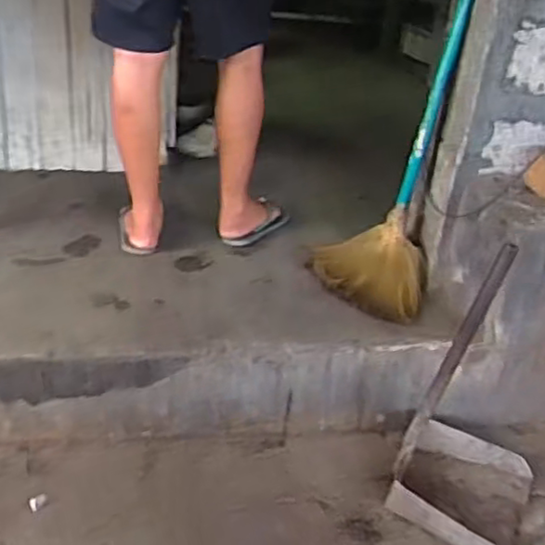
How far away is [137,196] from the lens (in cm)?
164.6

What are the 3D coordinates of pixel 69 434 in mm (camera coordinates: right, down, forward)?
(-422, 325, 1423)

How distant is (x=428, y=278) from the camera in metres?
1.669

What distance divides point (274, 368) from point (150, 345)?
0.273 metres

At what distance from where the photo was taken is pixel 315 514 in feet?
4.468

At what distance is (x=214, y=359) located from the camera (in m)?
1.404

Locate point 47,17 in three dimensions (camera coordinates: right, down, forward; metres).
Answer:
(-0.666, -0.755, 1.892)

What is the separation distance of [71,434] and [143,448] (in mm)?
153

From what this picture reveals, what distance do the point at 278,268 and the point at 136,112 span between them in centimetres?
53.6

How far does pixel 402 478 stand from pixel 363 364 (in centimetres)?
23.5

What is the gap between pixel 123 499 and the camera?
52.86 inches

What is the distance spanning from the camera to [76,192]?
6.261 feet

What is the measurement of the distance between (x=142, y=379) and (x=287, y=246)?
1.917 feet

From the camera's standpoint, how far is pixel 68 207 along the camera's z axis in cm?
190.9

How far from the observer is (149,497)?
53.32 inches

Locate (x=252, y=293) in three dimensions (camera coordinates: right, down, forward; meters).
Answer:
(-0.052, 0.043, 1.601)

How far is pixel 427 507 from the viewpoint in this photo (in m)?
1.293
